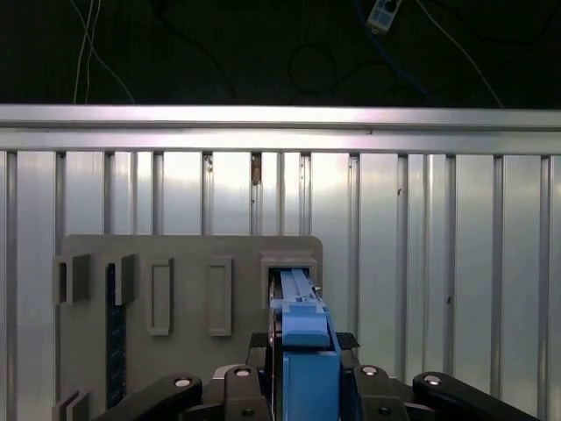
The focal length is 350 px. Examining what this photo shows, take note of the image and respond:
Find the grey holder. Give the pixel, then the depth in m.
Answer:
[184,255], 0.275 m

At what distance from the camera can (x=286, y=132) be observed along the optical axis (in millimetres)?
286

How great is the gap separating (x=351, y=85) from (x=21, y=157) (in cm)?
100.1

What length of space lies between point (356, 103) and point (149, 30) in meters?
0.70

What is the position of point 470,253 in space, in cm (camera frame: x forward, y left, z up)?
(28.6, -15.9, -3.3)

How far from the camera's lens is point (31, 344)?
28.2cm

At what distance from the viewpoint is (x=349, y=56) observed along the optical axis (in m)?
1.10

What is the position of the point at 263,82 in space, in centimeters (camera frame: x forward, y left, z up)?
(110.0, 4.8, 41.9)

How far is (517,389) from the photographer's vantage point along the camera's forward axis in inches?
11.24

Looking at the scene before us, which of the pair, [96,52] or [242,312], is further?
[96,52]

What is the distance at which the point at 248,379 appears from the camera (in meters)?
0.11

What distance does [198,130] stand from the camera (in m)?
0.28

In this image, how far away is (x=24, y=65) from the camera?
1098 millimetres

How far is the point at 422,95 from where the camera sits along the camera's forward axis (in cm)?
110.4

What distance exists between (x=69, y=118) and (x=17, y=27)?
3.847 ft

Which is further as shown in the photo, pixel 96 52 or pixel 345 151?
pixel 96 52

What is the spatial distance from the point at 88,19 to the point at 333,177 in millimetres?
1199
